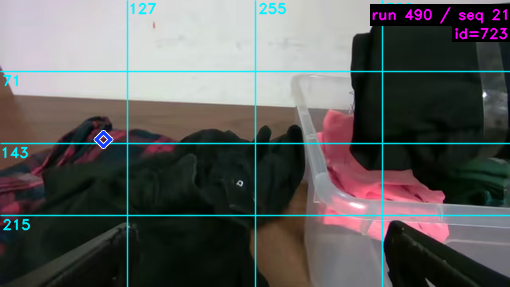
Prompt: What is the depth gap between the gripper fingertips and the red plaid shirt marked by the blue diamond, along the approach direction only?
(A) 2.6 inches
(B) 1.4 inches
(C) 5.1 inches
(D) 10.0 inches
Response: D

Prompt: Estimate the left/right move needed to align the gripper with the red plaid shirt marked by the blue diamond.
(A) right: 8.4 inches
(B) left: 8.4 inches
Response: B

